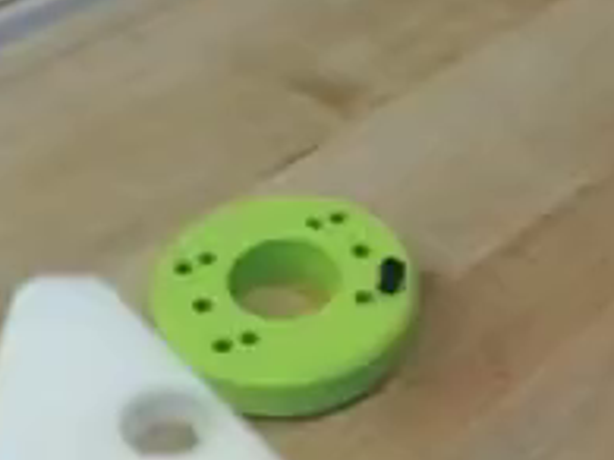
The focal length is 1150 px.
Question: Under 0.07 metres from the camera, point (x=111, y=452)?
Answer: nope

Question: What's the camera depth reading for point (x=388, y=152)? Round it.
Answer: Maybe 0.46 metres.

Question: What's the distance from my viewpoint to point (x=347, y=83)? Round it.
Answer: Its depth is about 0.50 metres.

